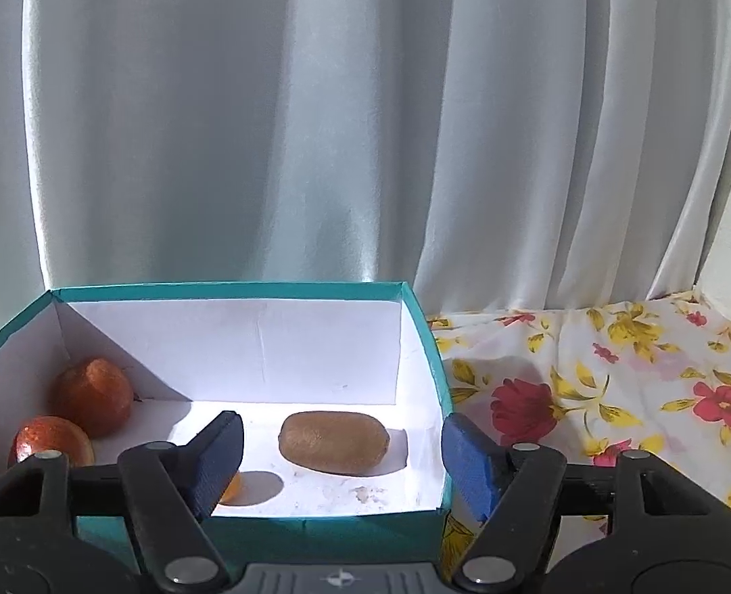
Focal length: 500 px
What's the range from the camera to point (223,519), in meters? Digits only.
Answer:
0.170
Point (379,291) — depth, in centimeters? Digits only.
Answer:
35.6
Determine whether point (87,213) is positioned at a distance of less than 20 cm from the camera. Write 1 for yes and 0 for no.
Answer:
0
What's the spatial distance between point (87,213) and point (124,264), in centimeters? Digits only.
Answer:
5.9
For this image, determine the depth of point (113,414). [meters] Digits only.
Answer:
0.343
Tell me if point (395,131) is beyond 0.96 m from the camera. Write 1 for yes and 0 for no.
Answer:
0
